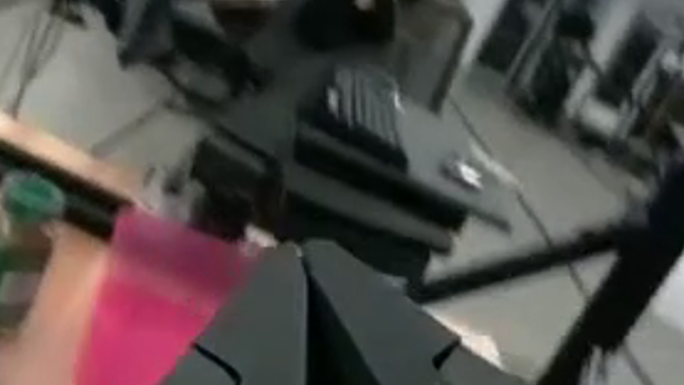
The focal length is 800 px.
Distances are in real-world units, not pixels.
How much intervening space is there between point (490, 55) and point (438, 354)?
17.017 feet

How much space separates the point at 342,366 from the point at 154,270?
630mm

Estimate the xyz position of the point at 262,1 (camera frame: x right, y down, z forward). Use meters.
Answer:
(-0.048, -0.115, 0.472)

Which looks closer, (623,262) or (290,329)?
(290,329)

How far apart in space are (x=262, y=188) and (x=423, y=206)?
544 millimetres

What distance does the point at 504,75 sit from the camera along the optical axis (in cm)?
514.5

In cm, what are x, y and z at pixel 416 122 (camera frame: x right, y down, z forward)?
(13.5, -13.6, 156.2)

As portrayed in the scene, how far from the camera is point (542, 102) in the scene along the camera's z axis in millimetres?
5176

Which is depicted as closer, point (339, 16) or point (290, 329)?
point (290, 329)

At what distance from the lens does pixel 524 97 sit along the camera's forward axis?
5.173 meters

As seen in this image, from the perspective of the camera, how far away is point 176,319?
687 mm

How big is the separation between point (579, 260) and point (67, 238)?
466mm

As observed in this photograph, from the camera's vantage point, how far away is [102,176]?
2.734 feet

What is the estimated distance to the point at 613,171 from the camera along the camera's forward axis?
5246 mm

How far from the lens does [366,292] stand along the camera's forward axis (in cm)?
9.0

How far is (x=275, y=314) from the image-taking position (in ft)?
0.272

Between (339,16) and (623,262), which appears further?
(623,262)

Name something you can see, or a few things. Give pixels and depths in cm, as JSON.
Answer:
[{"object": "small jar", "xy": [11, 252], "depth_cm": 51.8}]
